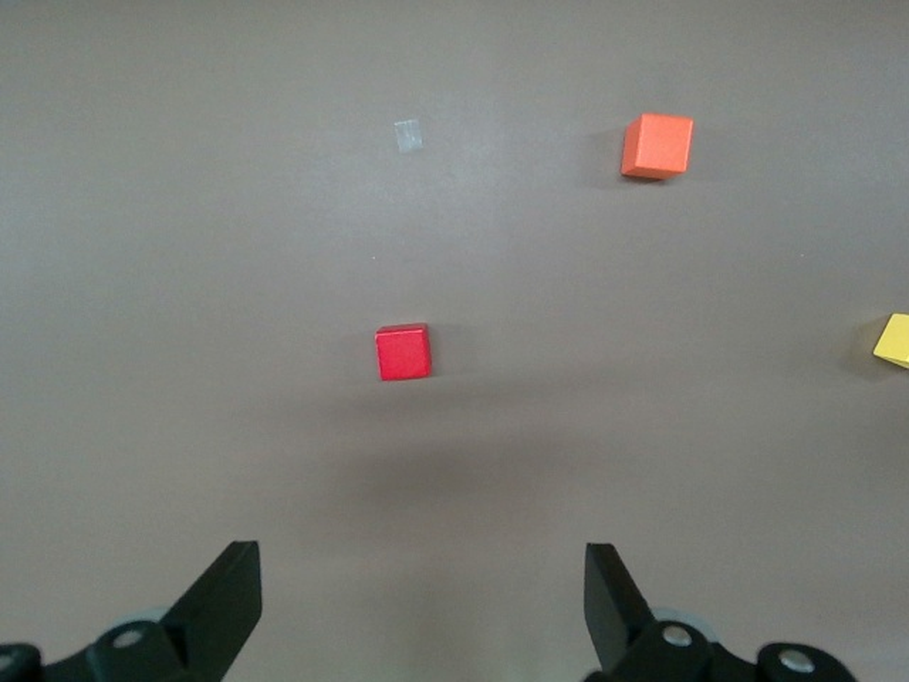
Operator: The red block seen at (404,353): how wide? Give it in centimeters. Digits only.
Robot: 5.3
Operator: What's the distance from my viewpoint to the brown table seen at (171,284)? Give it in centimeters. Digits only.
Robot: 57.5
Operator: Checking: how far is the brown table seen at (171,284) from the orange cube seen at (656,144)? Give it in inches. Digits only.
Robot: 20.0
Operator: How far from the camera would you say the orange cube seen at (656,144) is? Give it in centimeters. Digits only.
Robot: 51.7
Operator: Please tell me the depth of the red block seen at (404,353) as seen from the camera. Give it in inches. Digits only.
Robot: 21.4
